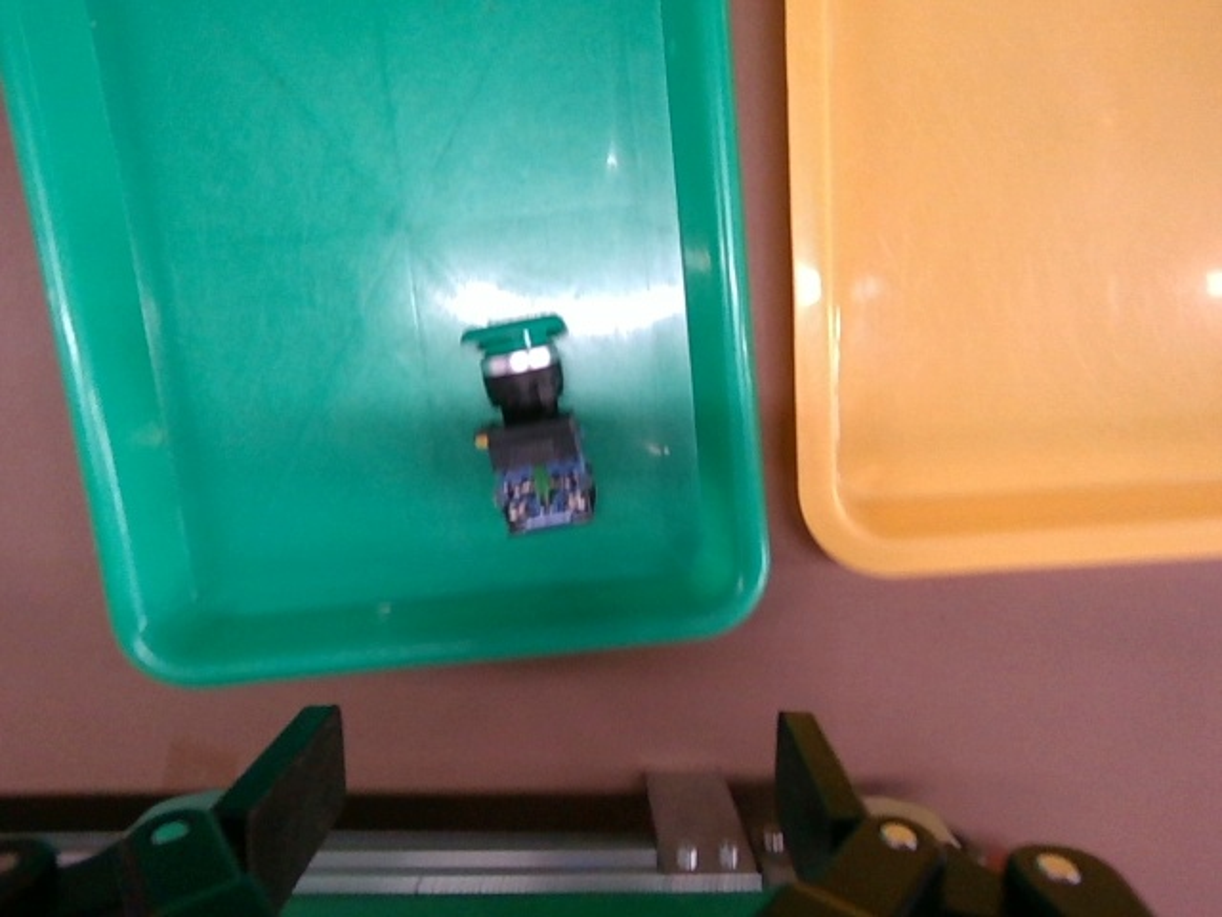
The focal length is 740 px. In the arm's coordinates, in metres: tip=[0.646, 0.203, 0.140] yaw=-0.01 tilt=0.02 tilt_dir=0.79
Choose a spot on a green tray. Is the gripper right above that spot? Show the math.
Green tray: at (287, 191)
Spot straight below the gripper: (580, 573)
Offset right in the picture ≈ -0.110 m
Offset up in the picture ≈ 0.153 m
Picture right, in the arm's axes = (cos(yaw), sin(yaw)) = (cos(-0.01), sin(-0.01)) = (1.000, -0.010)
Picture up, in the arm's axes = (-sin(yaw), cos(yaw)) = (0.010, 1.000)
Move = offset right × picture right + offset up × picture up = -0.110 × (1.000, -0.010) + 0.153 × (0.010, 1.000) = (-0.108, 0.154) m
Target = tip + move = (0.646, 0.203) + (-0.108, 0.154) = (0.538, 0.357) m
Distance to move = √((-0.108)² + 0.154²) = 0.188 m
Lined up (within 0.02 m)? 0.188 ≥ 0.02, so no
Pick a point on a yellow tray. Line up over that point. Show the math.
Yellow tray: at (1007, 163)
Spot straight below the gripper: (580, 573)
Offset right in the picture ≈ 0.170 m
Offset up in the picture ≈ 0.162 m
Picture right, in the arm's axes = (cos(yaw), sin(yaw)) = (cos(-0.01), sin(-0.01)) = (1.000, -0.010)
Picture up, in the arm's axes = (-sin(yaw), cos(yaw)) = (0.010, 1.000)
Move = offset right × picture right + offset up × picture up = 0.170 × (1.000, -0.010) + 0.162 × (0.010, 1.000) = (0.172, 0.160) m
Target = tip + move = (0.646, 0.203) + (0.172, 0.160) = (0.818, 0.363) m
Distance to move = √(0.172² + 0.160²) = 0.235 m
Lined up before the move (within 0.02 m)? 0.235 ≥ 0.02, so no
